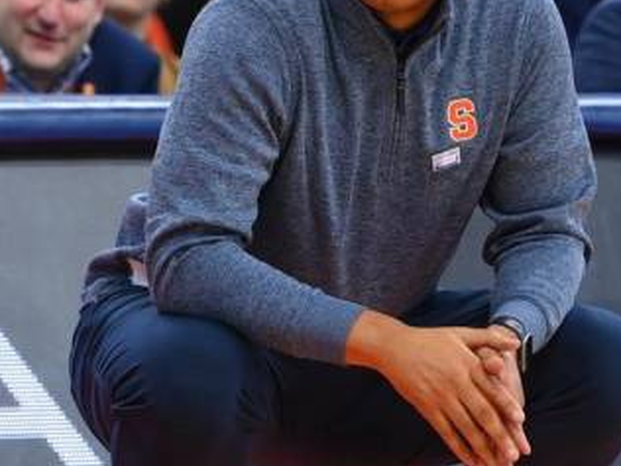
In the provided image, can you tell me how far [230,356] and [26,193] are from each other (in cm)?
198

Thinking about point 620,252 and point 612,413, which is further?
point 620,252

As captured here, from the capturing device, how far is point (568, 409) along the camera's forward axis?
23.6 feet

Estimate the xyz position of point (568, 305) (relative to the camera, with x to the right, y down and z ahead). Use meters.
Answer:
(0.35, 0.10, 7.26)

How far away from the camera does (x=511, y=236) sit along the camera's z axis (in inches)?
294

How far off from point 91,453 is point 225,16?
1570mm

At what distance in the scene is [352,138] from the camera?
7.22 m

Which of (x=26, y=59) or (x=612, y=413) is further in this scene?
(x=26, y=59)

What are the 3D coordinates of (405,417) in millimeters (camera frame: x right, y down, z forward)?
(129, 250, 7317)

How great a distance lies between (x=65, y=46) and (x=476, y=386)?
16.8 ft

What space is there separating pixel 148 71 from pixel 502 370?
5258 millimetres

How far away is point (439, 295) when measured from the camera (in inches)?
301

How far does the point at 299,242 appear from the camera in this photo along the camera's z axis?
7.29 m

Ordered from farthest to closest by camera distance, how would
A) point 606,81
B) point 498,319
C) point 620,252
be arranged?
point 606,81 > point 620,252 > point 498,319

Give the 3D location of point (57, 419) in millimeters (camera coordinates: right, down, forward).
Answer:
(-401, 296, 8588)

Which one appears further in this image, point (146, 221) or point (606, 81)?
point (606, 81)

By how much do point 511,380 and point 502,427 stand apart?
7 cm

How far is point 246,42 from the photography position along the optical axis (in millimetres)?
7086

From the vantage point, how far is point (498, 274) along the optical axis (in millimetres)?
7392

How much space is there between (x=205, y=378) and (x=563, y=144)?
83cm

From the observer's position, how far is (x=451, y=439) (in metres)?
6.89

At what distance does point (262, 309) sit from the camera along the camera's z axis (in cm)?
688

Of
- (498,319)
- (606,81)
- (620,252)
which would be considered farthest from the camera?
(606,81)
